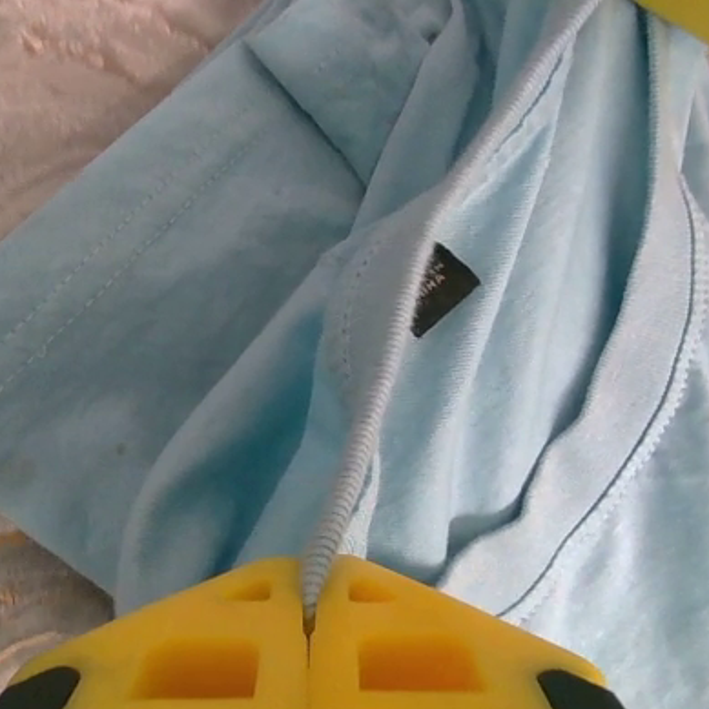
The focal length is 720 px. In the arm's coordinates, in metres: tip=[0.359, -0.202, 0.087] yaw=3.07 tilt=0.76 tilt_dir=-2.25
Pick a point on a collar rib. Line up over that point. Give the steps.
Collar rib: at (365, 440)
Spot straight below the gripper: (184, 550)
Offset right in the image ≈ 0.006 m
Offset up in the image ≈ 0.020 m
Image right, in the arm's axes = (cos(yaw), sin(yaw)) = (cos(3.07), sin(3.07)) = (-0.997, 0.072)
Image up, in the arm's axes = (-sin(yaw), cos(yaw)) = (-0.072, -0.997)
Move = offset right * image right + offset up * image up = 0.006 * (-0.997, 0.072) + 0.020 * (-0.072, -0.997) = (-0.007, -0.020) m
New position = tip + move = (0.359, -0.202) + (-0.007, -0.020) = (0.352, -0.222) m
Distance to move = sqrt((-0.007)^2 + (-0.020)^2) = 0.021 m
Already lined up (within 0.02 m)? 0.021 >= 0.02, so no
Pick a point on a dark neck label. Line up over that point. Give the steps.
Dark neck label: at (443, 285)
Spot straight below the gripper: (184, 550)
Offset right in the image ≈ 0.038 m
Offset up in the image ≈ 0.049 m
Image right, in the arm's axes = (cos(yaw), sin(yaw)) = (cos(3.07), sin(3.07)) = (-0.997, 0.072)
Image up, in the arm's axes = (-sin(yaw), cos(yaw)) = (-0.072, -0.997)
Move = offset right * image right + offset up * image up = 0.038 * (-0.997, 0.072) + 0.049 * (-0.072, -0.997) = (-0.041, -0.046) m
New position = tip + move = (0.359, -0.202) + (-0.041, -0.046) = (0.318, -0.248) m
Distance to move = sqrt((-0.041)^2 + (-0.046)^2) = 0.062 m
Already lined up (within 0.02 m)? 0.062 >= 0.02, so no
